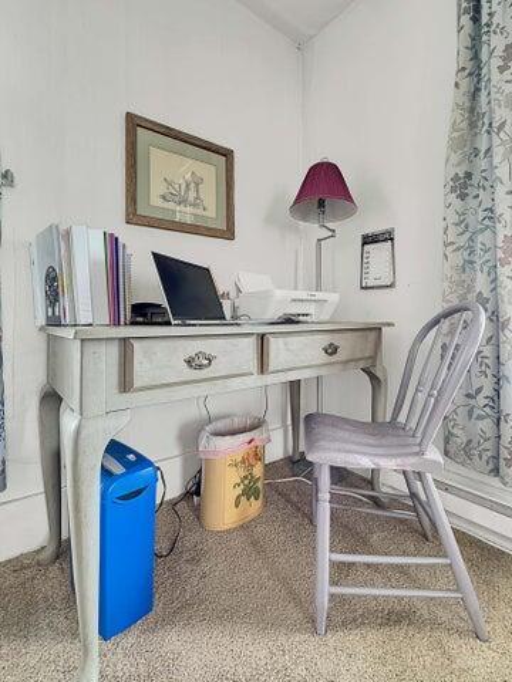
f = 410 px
**will need to grip the floral patterned basket at (232,471), how wide is it
Answer in cm. Tell me briefly.**
Approximately 22 centimetres.

**What is the true length of the laptop computer, not its size in pixels? Answer in cm. Tell me briefly.**
Roughly 44 centimetres.

**What's the range from the camera to the floor lamp? Answer in cm. Tell me briefly.**
Depth: 176 centimetres.

**How far back from the lens is the white printer? Answer in cm. Answer in a sentence.**
I'd say 144 centimetres.

**How far does the floral patterned basket at (232,471) extend at its longest? Answer in cm. Answer in a sentence.**
It's 41 centimetres long.

